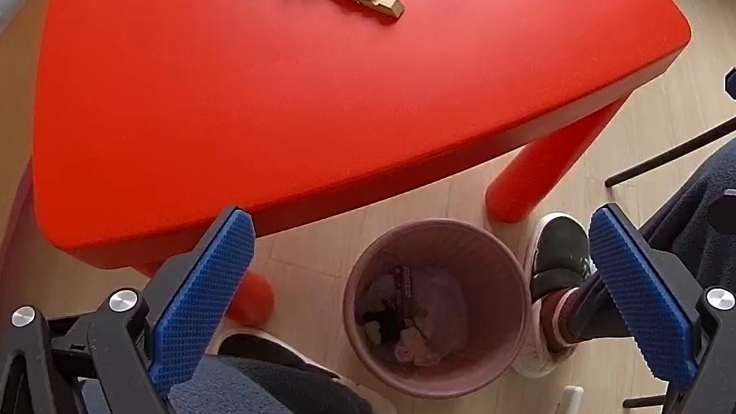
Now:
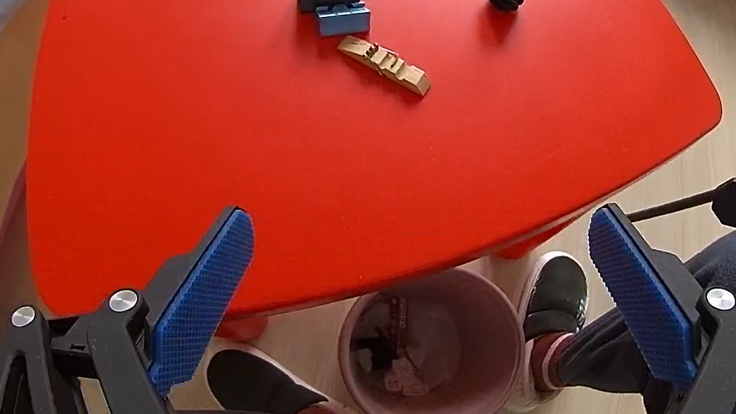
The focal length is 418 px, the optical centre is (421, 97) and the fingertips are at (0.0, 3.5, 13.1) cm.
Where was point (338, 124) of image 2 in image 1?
[322, 45]
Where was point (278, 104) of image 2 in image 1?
[267, 34]
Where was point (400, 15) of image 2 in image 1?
out of view
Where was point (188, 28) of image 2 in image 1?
out of view
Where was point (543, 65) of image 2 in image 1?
out of view
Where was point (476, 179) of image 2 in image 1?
[453, 84]
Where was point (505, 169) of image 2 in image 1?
[479, 75]
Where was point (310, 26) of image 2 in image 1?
out of view
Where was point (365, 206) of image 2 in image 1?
[350, 110]
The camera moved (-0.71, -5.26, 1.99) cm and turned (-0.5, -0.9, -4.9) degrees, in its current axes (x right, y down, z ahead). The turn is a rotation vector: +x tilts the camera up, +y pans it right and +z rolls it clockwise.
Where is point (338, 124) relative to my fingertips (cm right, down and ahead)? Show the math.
In image 1: (322, 45)
Lens distortion: small
With the camera's turn undone = (322, 45) rotated by (0.5, 0.9, 4.9) degrees = (334, 34)
Parallax in y = 34 - 124 = -90 px
Pixels from centre = 34 - 97 = -63 px
Depth = (focal length × move down - pixels from centre × move ahead) / parallax = (418 × (-5.26) - (-63) × 1.99) / (-90) = (-2198.68 - (-125.37)) / (-90) = -2073.31 / (-90) = 23.0 cm
Right of the camera = (x - centre x) × depth / focal length = (338 - 421) × 23.0 / 418 = -4.6 cm
Down from the camera = (y - centre y) × depth / focal length = (124 - 97) × 23.0 / 418 = 1.5 cm
From the fingertips = (right, down, depth) - fingertips = (-4.6, 1.5, 23.0) - (0.0, 3.5, 13.1) = (-4.6, -2.0, 9.9) cm
Between the fingers? no
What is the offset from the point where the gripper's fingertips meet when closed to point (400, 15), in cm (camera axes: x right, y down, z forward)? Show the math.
In image 1: out of view, so can't triangulate
Depth by eye ≈ 27.1 cm
Right of the camera = (x - centre x) × depth / focal length = (400 - 421) × 27.1 / 418 = -1.4 cm
Down from the camera = (y - centre y) × depth / focal length = (15 - 97) × 27.1 / 418 = -5.3 cm
From the fingertips = (right, down, depth) - fingertips = (-1.4, -5.3, 27.1) - (0.0, 3.5, 13.1) = (-1.4, -8.8, 14.0) cm
Between the fingers? no
